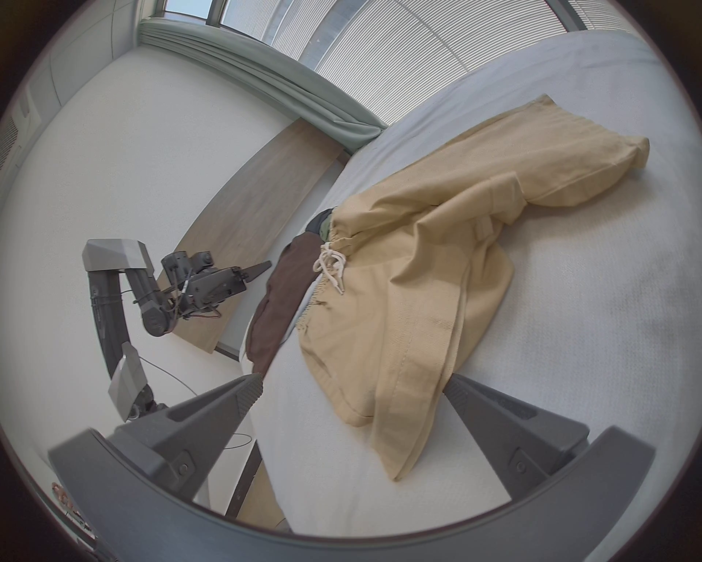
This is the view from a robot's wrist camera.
Prompt: Estimate the distance between the camera and point (433, 242). Reply in plain English.
Response: Roughly 11.7 centimeters from the viewpoint.

Prompt: Which object has the greater depth, point (324, 329) or point (259, 254)? Reply in plain English.
Response: Point (259, 254) is further.

Prompt: Give me the range from the camera to point (196, 200). Reply in plain English.
Response: That's 74.8 centimeters.

Prompt: Which is nearest the camera out of point (222, 127) and point (470, 403)? Reply in plain English.
Response: Point (470, 403) sits closer.

Prompt: In this picture, how far from the camera is point (369, 363)? Reply in plain English.
Response: I'd estimate 16.7 centimeters.

Prompt: What's the 3D distance point (196, 200) to point (222, 127)? Reply in plain English.
Response: It's about 51.9 centimeters.

